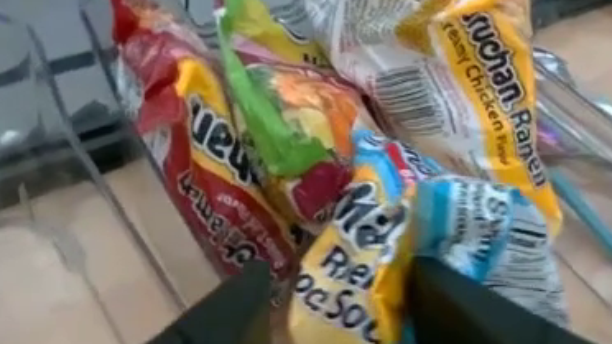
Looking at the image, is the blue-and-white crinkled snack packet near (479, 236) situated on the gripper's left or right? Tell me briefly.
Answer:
To center on the blue-and-white crinkled snack packet near (479, 236), the arm must translate right.
